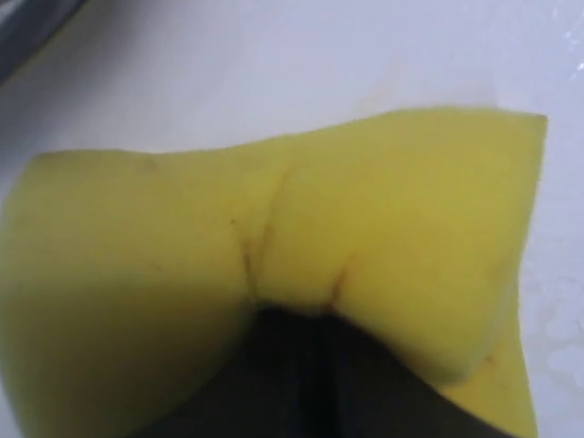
| pixel [567, 323] range from camera | 140 millimeters |
| spatial distance pixel [554, 288] to pixel [579, 215] | 21 millimeters |
| pixel [90, 125] z-depth | 132 millimeters |
| depth at pixel [54, 36] | 125 millimeters |
| distance pixel [90, 125] to pixel [200, 34] | 37 millimeters |
| measured depth of pixel [579, 215] | 129 millimeters |
